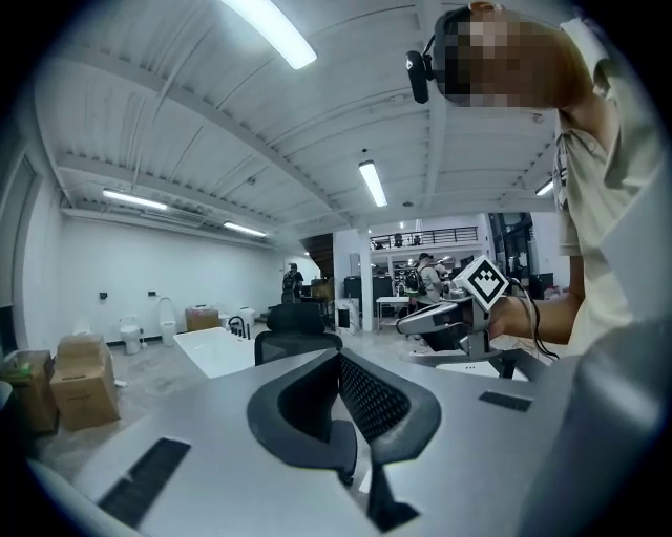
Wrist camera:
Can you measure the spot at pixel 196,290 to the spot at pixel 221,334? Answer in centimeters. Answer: I'd say 251.6 centimeters.
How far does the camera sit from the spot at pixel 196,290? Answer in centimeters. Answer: The camera is 331.3 centimeters from the spot at pixel 196,290.
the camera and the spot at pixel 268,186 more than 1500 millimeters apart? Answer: yes
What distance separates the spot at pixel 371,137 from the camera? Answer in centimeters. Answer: About 156.2 centimeters from the camera.
